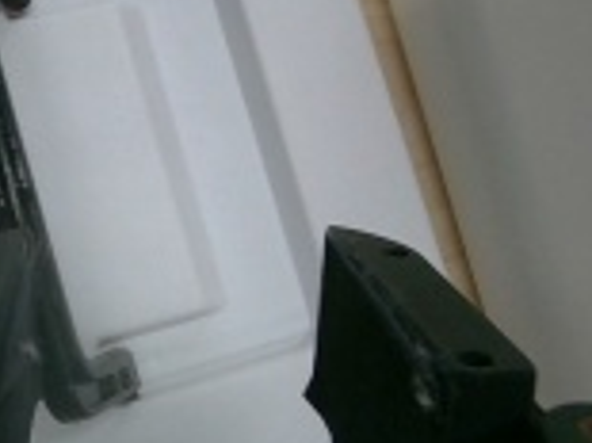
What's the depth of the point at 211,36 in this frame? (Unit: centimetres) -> ~21.0 centimetres
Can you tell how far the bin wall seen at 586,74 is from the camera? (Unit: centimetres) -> ~20.0 centimetres
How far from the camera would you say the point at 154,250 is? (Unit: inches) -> ~7.6 inches
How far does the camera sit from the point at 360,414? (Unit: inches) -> ~3.7 inches
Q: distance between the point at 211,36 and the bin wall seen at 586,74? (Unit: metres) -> ~0.084 metres
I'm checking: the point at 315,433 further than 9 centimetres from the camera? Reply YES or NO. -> YES
